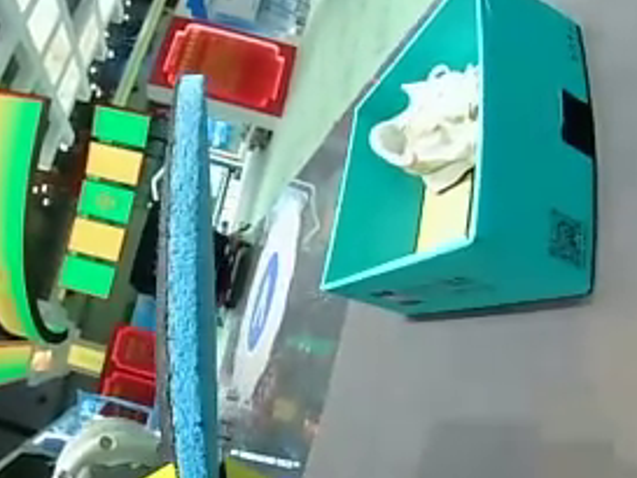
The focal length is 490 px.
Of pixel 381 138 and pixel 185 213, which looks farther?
pixel 381 138

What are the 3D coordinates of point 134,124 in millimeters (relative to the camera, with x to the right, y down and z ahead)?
(-2939, -1931, 7567)

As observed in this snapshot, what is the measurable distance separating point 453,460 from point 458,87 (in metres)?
0.406

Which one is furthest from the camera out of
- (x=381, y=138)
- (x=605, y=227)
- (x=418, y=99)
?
(x=381, y=138)

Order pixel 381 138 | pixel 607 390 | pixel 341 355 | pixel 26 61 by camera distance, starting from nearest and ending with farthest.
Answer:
pixel 607 390
pixel 381 138
pixel 341 355
pixel 26 61

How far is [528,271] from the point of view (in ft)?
1.265

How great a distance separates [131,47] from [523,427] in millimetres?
9038

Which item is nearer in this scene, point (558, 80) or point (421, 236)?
point (558, 80)

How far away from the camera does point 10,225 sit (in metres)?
6.549

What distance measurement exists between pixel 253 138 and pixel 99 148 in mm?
2515

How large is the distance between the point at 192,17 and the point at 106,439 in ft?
27.415

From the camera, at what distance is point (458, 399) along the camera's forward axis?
0.529 m

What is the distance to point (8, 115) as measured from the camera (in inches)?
246.94

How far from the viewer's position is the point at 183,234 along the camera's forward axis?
0.095m

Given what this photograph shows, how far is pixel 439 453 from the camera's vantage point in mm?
522

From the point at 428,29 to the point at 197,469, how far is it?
1.864ft

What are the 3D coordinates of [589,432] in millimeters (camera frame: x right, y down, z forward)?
(226, 143, 333)

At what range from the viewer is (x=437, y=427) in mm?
547

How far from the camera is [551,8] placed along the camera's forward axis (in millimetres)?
451

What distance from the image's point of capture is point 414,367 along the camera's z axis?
2.149 feet

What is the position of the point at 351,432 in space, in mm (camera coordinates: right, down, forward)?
(64, 315, 775)

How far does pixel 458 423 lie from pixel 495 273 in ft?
0.652

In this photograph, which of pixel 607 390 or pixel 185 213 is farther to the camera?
pixel 607 390
